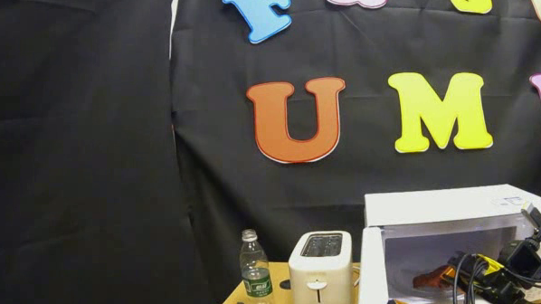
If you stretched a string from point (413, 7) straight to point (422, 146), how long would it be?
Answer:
~56.5 cm
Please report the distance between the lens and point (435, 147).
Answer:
79.0 cm from the camera.
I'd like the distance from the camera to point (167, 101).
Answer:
Close to 86.4 cm.
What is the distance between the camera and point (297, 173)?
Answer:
Roughly 87.0 cm.
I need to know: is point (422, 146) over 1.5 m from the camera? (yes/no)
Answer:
No
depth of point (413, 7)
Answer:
Point (413, 7) sits about 80.5 cm away.
